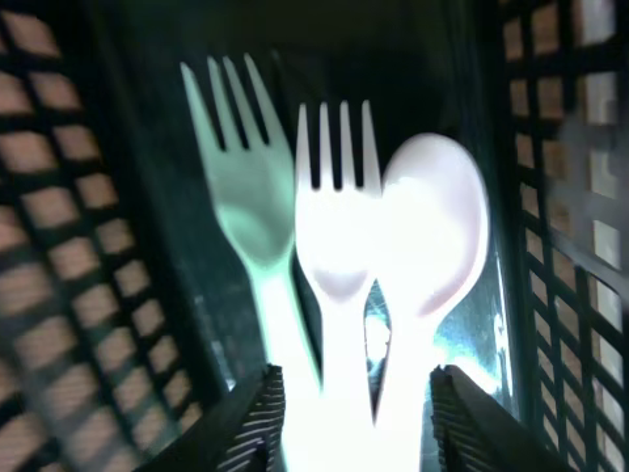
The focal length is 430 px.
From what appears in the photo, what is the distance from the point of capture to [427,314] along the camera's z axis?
115mm

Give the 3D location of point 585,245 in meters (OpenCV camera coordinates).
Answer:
(0.053, 0.002, 0.078)

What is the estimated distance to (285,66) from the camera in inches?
4.40

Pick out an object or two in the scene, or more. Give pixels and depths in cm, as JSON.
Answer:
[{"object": "spoon", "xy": [435, 236], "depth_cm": 11.0}]

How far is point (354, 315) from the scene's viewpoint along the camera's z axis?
0.119 meters

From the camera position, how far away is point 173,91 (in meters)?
0.116

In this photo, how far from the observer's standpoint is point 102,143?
0.111m

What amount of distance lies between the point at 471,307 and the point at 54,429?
0.355ft

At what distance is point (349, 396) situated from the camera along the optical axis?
12.5cm

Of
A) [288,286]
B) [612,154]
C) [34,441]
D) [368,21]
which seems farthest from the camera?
[288,286]

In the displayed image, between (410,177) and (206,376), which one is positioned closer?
(410,177)

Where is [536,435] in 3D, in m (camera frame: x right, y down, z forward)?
(0.074, 0.067, 0.135)

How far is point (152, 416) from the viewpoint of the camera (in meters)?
0.115

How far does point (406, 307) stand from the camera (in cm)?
11.6

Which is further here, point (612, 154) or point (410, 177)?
point (410, 177)

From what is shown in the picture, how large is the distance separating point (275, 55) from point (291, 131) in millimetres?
19

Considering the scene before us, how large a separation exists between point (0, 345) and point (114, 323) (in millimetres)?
27

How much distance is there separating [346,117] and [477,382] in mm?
95
